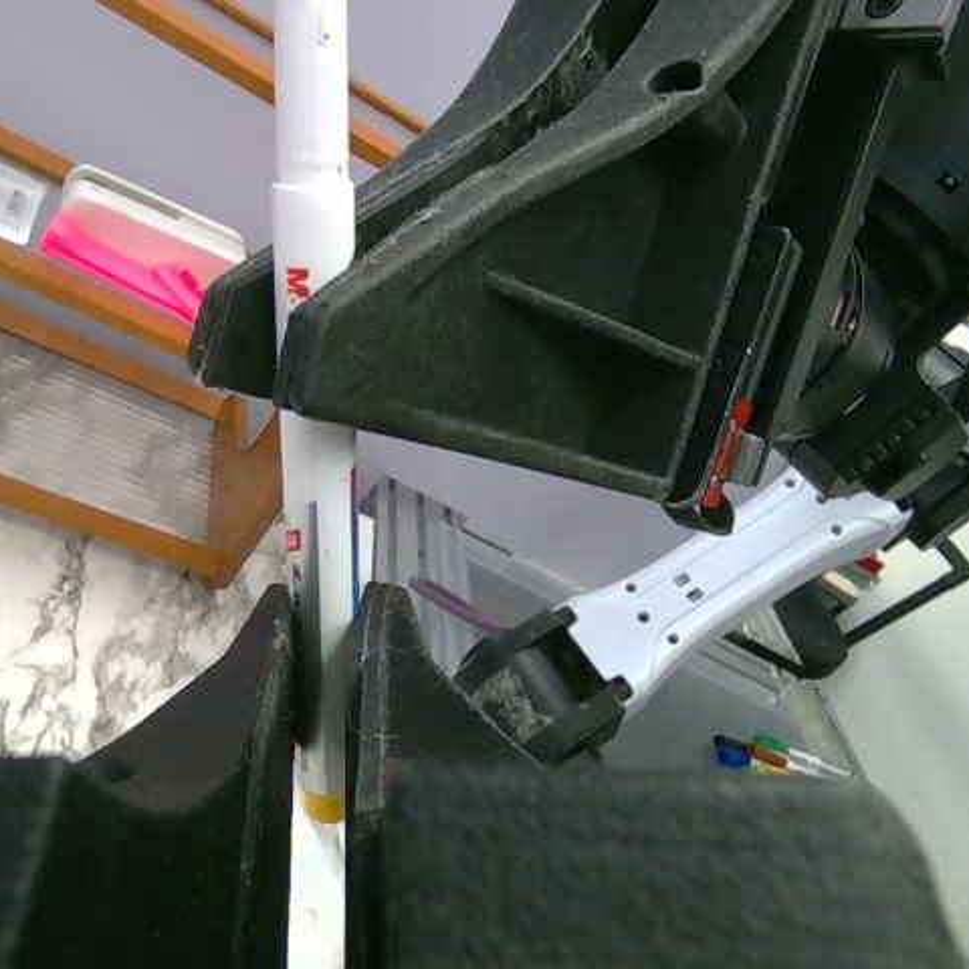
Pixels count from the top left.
claw tip to the pen @ (313, 261) distance: 6.2 cm
